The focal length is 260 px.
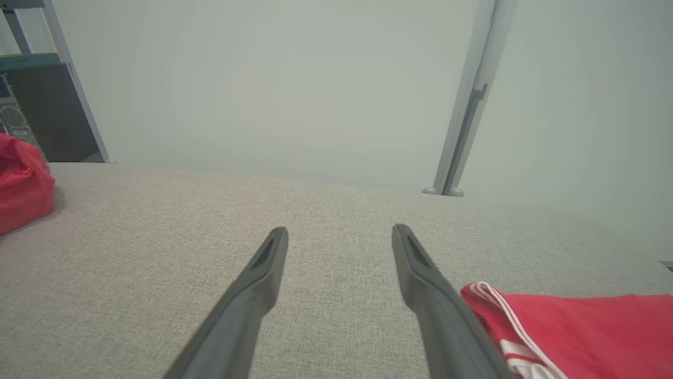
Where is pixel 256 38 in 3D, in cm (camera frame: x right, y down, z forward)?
(-16.8, -32.2, 55.4)

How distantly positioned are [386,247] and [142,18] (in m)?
0.69

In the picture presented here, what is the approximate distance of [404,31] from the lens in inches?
21.04

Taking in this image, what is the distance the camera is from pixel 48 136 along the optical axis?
0.94 m

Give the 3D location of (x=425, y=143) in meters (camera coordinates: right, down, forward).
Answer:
(0.226, -0.110, 0.649)

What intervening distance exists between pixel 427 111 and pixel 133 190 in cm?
58.6

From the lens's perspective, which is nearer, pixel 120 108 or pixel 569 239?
pixel 569 239

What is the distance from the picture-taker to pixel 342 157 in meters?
0.68

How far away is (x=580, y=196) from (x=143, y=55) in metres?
1.12

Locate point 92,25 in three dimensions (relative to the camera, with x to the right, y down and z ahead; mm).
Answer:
(-539, -362, 549)

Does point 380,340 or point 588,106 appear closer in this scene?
point 380,340

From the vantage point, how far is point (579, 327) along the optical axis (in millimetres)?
169

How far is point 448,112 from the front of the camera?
60.9 cm

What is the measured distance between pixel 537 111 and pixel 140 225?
0.75 m

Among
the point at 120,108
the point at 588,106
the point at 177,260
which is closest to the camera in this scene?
the point at 177,260

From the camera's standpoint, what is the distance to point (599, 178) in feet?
2.04

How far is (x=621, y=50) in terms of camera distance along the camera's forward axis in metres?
0.49

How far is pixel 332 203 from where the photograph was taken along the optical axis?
1.135ft

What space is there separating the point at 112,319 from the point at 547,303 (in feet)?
1.06

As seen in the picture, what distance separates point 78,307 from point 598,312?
0.39m

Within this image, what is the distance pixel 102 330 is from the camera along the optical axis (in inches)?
6.88

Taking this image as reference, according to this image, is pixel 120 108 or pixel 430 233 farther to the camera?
pixel 120 108

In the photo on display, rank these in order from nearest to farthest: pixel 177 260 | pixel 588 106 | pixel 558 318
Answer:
1. pixel 558 318
2. pixel 177 260
3. pixel 588 106
